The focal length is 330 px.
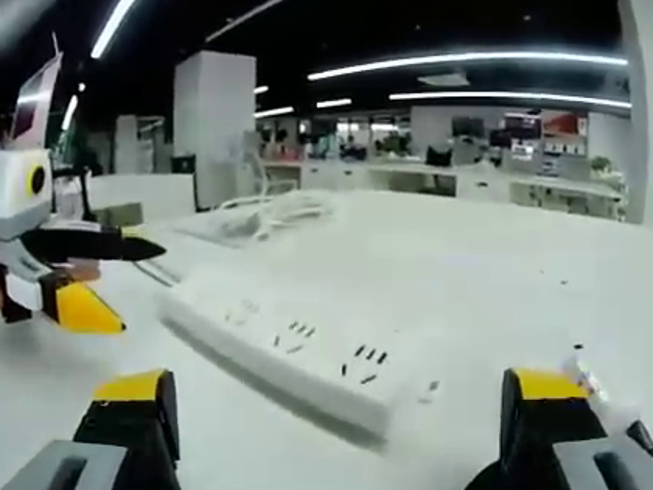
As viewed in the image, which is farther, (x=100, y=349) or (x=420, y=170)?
(x=420, y=170)

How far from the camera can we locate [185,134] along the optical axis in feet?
13.917

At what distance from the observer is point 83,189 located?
132.0 cm

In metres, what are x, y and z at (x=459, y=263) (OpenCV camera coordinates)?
(0.161, 0.024, 0.377)

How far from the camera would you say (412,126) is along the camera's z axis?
4.580 m

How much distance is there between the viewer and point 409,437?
0.135 m

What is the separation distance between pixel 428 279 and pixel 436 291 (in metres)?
0.034

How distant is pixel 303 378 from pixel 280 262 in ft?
0.811

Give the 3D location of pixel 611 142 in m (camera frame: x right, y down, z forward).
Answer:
(3.773, -1.331, 2.972)

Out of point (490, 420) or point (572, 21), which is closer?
point (490, 420)

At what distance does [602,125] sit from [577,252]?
4.514 m

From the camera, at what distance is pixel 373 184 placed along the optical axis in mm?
2868

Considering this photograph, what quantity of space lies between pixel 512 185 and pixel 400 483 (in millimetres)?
2386

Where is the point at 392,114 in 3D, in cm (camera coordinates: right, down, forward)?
(98.8, -197.1, 462.6)

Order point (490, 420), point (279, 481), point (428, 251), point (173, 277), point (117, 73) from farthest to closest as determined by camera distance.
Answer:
1. point (117, 73)
2. point (428, 251)
3. point (173, 277)
4. point (490, 420)
5. point (279, 481)

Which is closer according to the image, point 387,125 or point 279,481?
point 279,481

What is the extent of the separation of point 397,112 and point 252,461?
5.055 metres

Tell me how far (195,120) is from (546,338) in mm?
4704

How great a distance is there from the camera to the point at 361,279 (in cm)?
34.0

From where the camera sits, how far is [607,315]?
216mm

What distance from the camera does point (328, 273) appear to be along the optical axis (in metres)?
0.357

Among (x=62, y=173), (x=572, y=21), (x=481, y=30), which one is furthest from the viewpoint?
(x=481, y=30)

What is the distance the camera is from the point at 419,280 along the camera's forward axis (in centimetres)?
33.0
